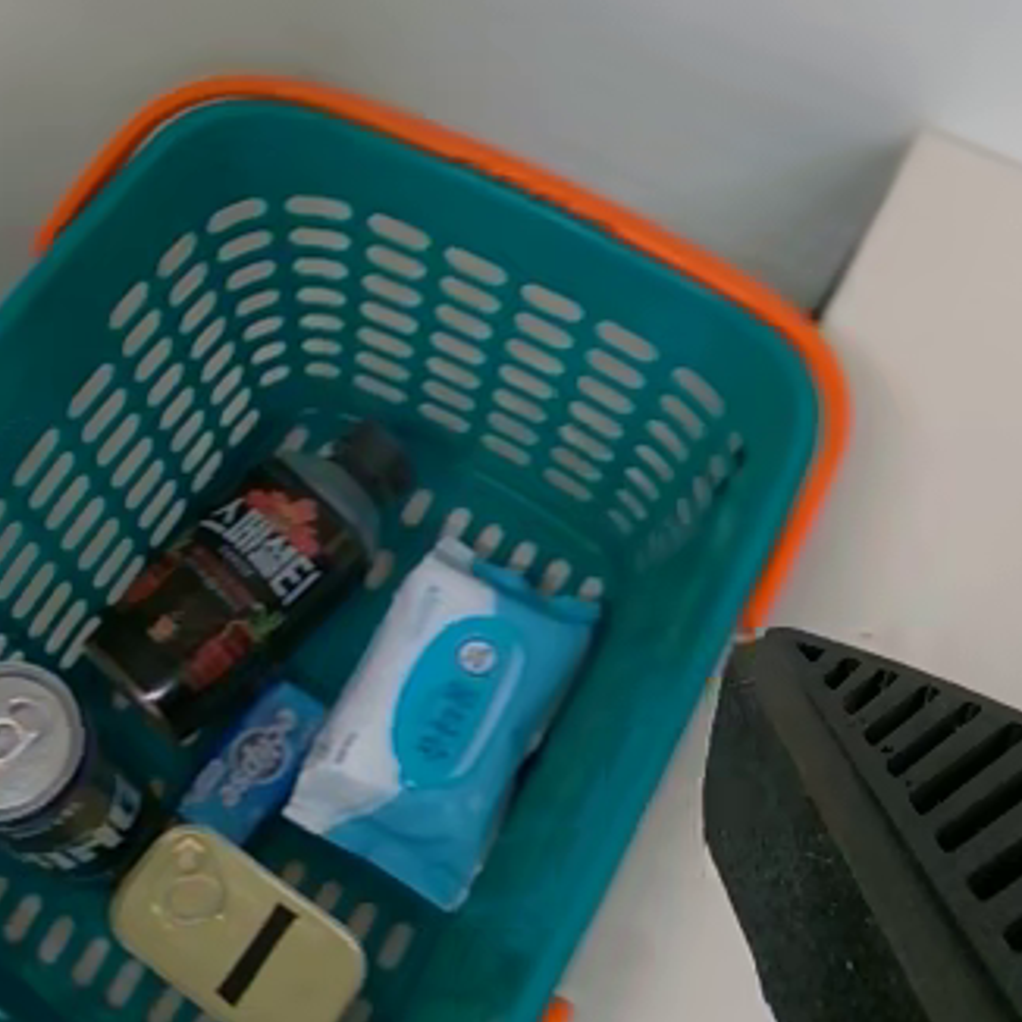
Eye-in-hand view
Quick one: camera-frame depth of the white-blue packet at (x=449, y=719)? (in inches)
20.0 inches
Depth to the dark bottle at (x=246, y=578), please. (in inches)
20.2 inches
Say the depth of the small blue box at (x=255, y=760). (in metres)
0.529 metres
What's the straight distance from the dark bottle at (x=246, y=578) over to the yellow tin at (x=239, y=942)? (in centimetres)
14.6 centimetres
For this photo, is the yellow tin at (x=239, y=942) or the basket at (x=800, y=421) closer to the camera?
The basket
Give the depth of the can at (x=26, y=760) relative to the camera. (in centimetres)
40.1 centimetres
